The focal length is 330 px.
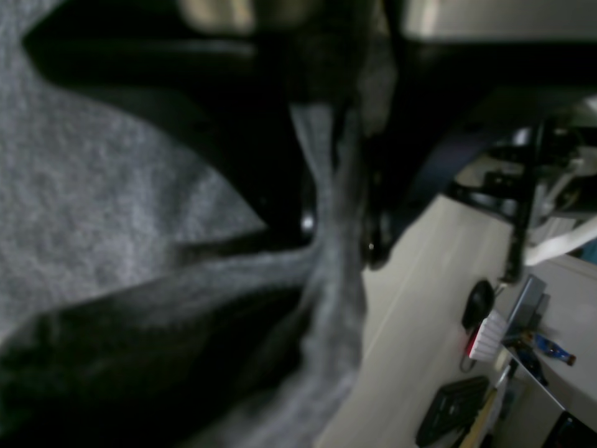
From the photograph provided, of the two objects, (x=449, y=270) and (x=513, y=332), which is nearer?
(x=449, y=270)

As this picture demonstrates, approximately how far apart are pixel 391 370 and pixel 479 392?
0.658 meters

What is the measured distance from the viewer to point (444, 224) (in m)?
0.430

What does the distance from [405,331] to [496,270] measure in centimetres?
34.7

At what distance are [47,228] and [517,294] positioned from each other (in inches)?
41.51

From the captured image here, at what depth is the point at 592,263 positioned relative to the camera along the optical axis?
1.422 meters

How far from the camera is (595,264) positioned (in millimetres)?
1410

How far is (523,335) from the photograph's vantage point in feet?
3.892

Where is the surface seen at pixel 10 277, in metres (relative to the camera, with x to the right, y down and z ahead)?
(-0.112, 0.021, 0.145)

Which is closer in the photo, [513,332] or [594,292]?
[513,332]

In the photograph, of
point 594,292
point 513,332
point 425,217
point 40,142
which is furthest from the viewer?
point 594,292

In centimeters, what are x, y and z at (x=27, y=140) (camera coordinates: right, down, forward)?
(-9.6, -3.0, 13.3)

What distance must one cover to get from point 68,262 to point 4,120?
0.057 metres

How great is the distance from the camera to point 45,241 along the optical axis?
14.7 cm

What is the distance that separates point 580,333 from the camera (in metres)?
1.351

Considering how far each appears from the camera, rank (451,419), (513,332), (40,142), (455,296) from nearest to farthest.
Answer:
(40,142)
(455,296)
(451,419)
(513,332)

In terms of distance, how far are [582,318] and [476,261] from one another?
50.19 inches

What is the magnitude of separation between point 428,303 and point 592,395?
1422 millimetres

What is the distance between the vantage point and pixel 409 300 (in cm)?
43.9

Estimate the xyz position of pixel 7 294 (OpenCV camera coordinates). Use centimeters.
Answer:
(-11.4, 2.8, 14.7)

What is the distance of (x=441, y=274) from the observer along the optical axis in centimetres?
48.5

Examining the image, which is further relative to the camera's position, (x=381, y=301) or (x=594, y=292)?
(x=594, y=292)

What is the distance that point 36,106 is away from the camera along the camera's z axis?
0.130 meters
